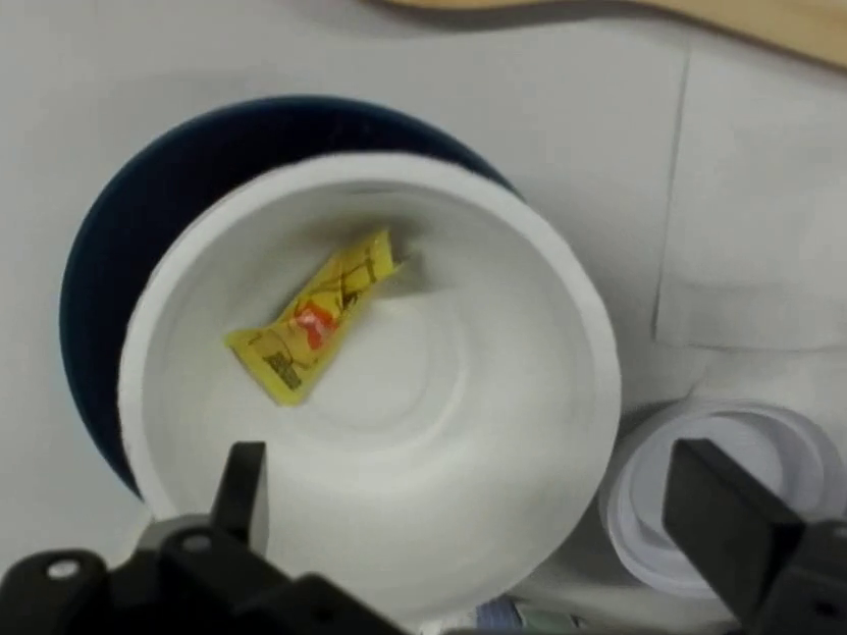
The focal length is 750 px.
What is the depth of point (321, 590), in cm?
9.5
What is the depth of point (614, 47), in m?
0.275
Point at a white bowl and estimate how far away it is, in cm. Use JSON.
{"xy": [441, 450], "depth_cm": 28.8}
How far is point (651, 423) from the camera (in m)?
0.305
